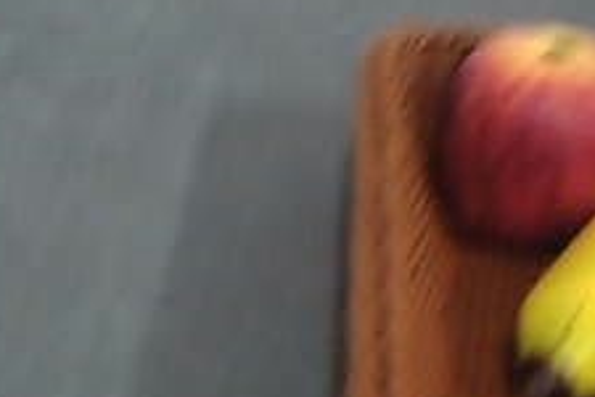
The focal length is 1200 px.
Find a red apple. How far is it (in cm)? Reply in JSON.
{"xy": [543, 117], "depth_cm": 38.3}
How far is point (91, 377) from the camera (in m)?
0.36
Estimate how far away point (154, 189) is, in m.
0.45
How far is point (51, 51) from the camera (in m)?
0.54
